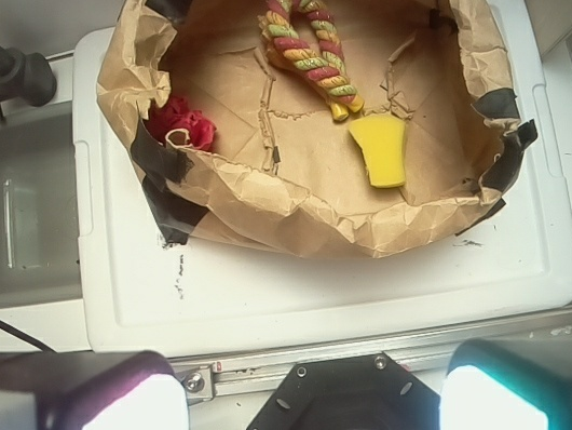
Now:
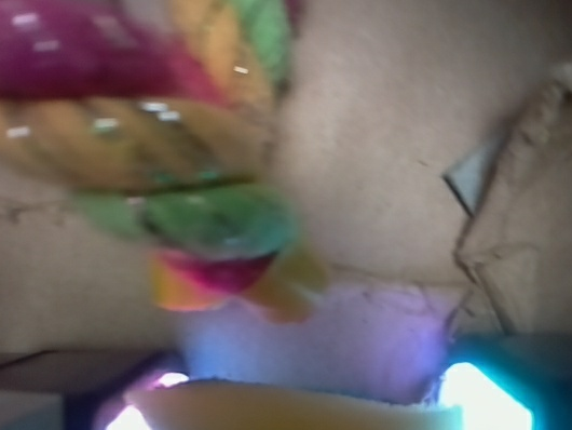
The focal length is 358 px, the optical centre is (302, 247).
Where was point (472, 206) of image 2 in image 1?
[387, 92]
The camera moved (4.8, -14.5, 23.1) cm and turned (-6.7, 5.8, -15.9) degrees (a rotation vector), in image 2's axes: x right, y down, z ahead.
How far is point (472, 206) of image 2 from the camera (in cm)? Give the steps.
In image 1: (387, 92)
Lens distortion: small
Without the rotation = (387, 92) rotated by (6.7, -5.8, 15.9) degrees = (399, 71)
Parallax in y = 71 - 206 = -135 px
Pixels from centre = 71 - 247 = -176 px
Depth = (focal length · move down - pixels from centre · move ahead) / parallax = (358 · (-14.5) - (-176) · 23.1) / (-135) = (-5191 - (-4065.6)) / (-135) = -1125.4 / (-135) = 8.3 cm
